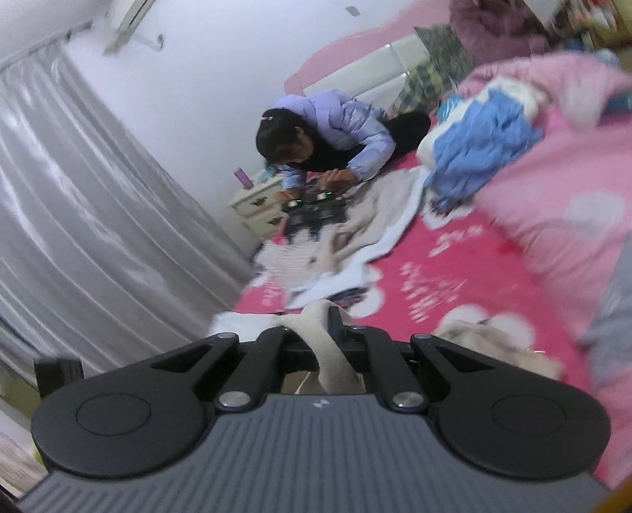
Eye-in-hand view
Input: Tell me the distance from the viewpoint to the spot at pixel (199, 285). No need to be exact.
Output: Around 72 inches.
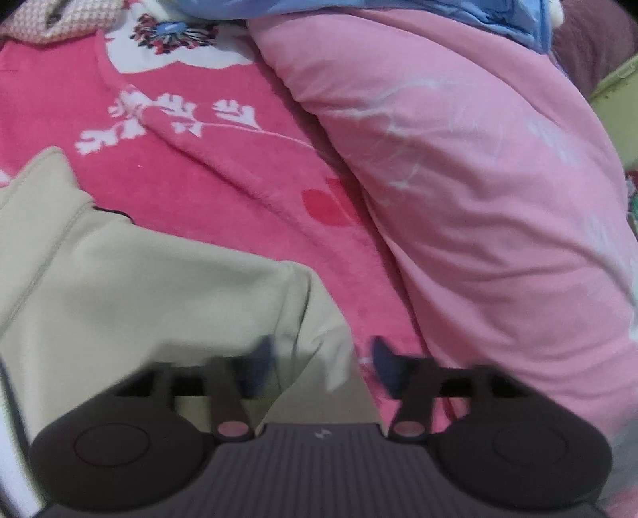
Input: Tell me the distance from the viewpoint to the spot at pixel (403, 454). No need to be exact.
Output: Around 2 inches.
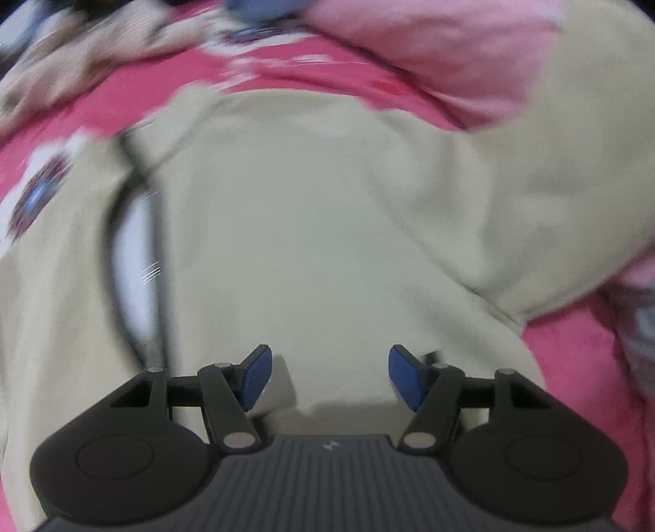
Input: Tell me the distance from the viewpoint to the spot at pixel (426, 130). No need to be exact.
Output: Around 7 inches.
